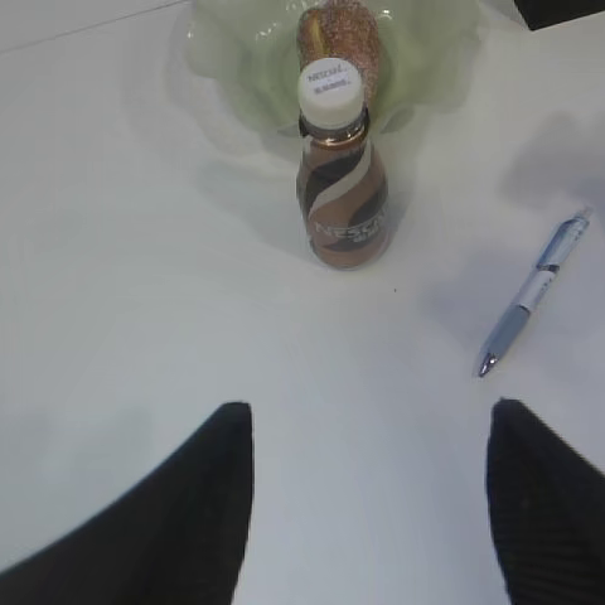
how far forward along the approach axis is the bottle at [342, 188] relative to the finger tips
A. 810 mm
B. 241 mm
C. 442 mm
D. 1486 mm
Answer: B. 241 mm
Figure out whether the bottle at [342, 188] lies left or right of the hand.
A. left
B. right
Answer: A. left
